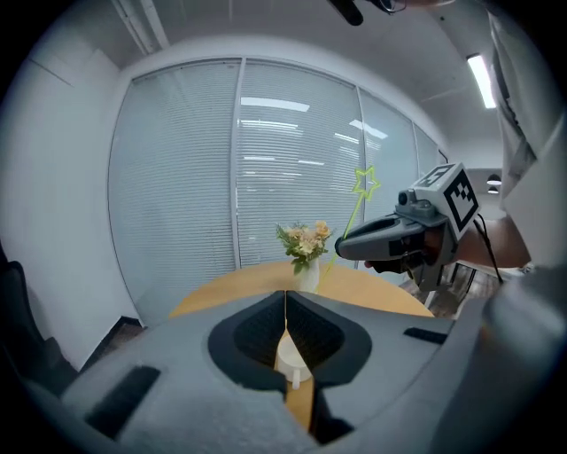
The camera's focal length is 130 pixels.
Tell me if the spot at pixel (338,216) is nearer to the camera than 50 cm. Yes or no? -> no
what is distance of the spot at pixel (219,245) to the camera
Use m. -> 0.868 m
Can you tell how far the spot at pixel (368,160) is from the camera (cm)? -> 101.3 cm
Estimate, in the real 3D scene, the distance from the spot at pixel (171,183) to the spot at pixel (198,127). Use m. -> 0.421 m
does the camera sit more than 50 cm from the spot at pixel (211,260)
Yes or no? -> yes
